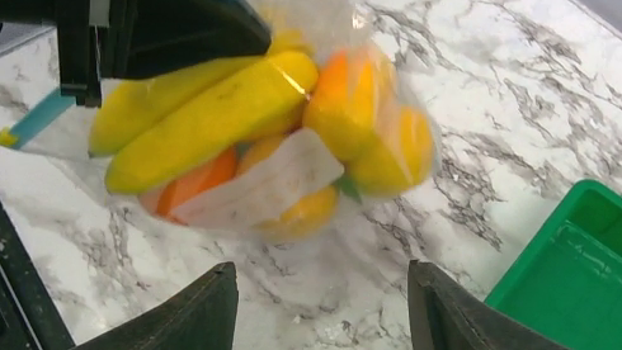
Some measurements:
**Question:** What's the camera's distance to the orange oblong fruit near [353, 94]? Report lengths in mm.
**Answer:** 286 mm.

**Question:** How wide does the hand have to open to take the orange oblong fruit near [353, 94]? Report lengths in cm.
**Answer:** 4.3 cm.

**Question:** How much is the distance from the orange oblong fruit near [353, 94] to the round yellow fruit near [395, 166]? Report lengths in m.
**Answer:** 0.069 m.

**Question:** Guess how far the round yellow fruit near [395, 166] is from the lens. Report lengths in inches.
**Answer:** 13.2 in.

